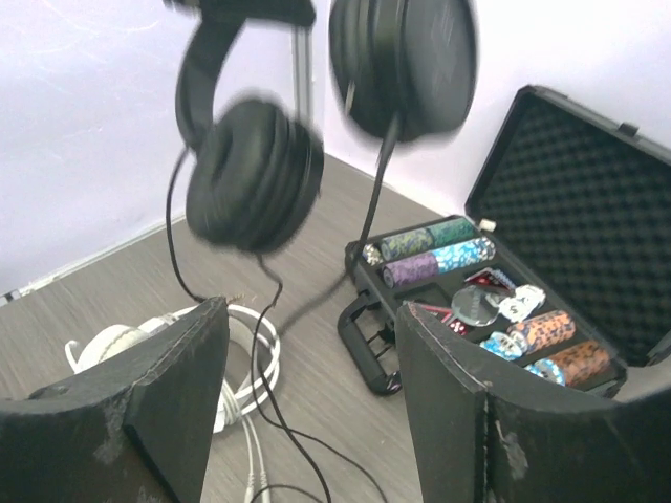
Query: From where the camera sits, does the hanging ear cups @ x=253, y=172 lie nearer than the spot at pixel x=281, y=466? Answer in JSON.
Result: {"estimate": true}
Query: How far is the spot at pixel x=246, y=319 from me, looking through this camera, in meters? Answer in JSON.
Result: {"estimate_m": 0.611}
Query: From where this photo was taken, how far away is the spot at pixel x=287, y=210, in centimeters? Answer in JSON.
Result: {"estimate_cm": 17.6}
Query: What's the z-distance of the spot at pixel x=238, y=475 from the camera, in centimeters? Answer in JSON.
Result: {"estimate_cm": 46.8}
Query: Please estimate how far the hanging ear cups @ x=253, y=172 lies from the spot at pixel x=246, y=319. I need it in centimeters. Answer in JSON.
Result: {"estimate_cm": 46.9}
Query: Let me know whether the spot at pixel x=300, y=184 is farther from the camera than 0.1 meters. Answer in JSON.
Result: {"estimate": true}
